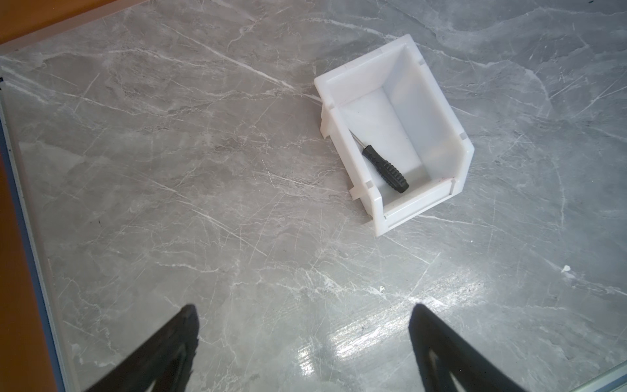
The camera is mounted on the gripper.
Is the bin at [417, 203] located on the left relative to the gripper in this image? no
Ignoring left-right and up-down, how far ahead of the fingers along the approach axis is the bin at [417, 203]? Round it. Roughly 16 cm.
